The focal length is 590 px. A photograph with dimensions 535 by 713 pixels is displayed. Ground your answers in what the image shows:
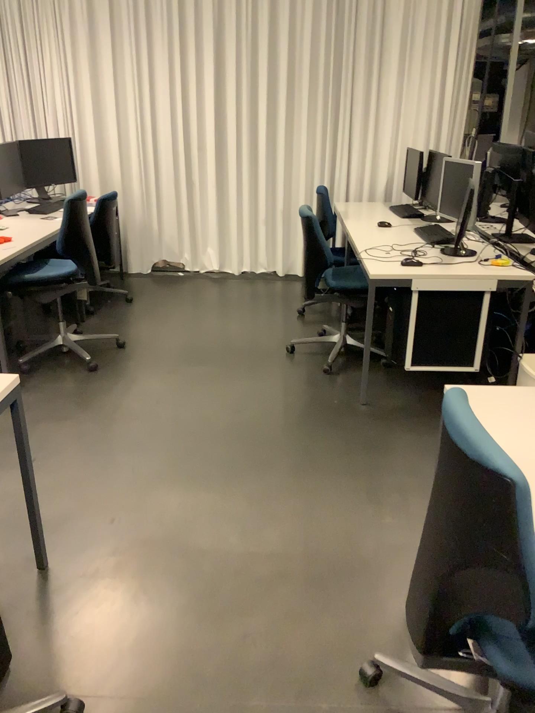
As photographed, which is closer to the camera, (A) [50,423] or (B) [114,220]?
(A) [50,423]

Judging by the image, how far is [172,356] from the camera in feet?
12.5

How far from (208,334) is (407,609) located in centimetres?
296

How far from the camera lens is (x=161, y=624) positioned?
184 cm

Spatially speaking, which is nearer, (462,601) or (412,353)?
(462,601)

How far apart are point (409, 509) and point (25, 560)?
144cm

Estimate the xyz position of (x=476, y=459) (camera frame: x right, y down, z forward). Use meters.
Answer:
(0.37, 0.20, 1.05)

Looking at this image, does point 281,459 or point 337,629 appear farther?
point 281,459

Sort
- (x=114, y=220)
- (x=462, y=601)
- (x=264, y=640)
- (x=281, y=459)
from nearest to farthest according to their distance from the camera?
(x=462, y=601)
(x=264, y=640)
(x=281, y=459)
(x=114, y=220)

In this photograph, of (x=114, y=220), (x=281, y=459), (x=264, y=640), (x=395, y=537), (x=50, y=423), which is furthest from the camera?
(x=114, y=220)

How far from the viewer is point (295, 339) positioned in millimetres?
4078

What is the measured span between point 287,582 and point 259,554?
6.5 inches

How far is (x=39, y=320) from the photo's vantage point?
4.35m

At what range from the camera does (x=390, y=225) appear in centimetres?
406

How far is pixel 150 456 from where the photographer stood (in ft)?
8.92

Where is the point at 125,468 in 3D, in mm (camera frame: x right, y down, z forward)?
(-623, 527, 2627)

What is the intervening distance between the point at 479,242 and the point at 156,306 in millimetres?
2457

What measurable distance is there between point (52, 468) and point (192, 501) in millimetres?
664

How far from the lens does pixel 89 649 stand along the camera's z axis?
1.76 m

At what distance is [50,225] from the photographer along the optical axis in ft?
12.4

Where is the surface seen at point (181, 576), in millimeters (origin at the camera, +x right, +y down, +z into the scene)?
(-291, 779, 2031)

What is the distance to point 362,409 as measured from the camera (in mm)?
3148

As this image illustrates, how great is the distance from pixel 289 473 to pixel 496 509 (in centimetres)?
164
